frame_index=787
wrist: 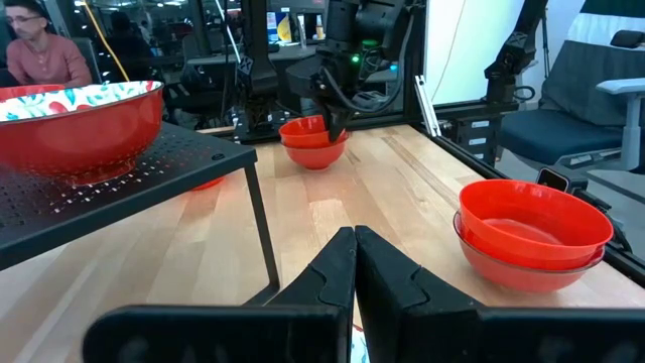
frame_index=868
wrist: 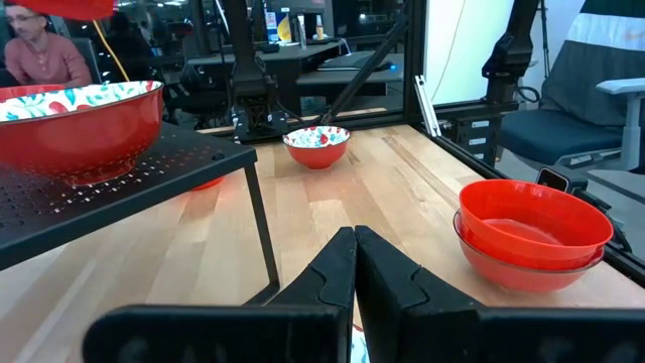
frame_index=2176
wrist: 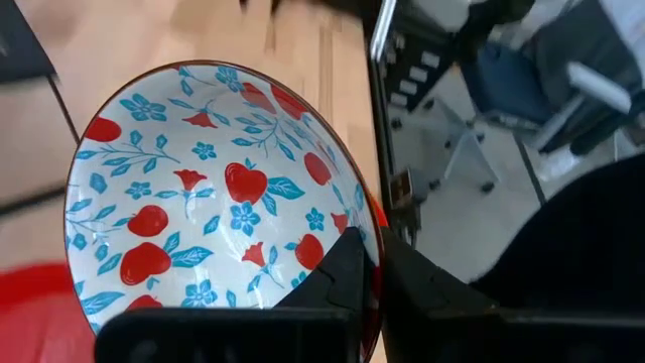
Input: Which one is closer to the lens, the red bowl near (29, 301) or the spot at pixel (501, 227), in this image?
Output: red bowl near (29, 301)
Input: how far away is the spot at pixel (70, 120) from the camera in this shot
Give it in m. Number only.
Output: 0.350
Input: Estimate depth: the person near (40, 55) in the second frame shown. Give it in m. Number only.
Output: 1.636
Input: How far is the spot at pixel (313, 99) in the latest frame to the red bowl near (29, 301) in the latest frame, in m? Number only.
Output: 0.408
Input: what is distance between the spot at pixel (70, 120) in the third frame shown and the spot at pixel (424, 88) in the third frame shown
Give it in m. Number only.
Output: 0.742
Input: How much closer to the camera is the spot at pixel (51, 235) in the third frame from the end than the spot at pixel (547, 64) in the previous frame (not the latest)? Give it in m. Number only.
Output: 1.744
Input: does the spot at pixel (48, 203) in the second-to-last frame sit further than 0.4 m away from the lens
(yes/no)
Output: no
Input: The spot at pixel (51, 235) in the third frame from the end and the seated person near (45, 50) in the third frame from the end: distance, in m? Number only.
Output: 2.047
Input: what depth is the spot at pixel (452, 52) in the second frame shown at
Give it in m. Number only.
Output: 3.143
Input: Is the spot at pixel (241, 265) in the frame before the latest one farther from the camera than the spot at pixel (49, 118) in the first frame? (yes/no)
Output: yes
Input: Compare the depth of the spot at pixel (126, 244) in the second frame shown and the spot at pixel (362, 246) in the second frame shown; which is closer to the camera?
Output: spot at pixel (362, 246) in the second frame shown
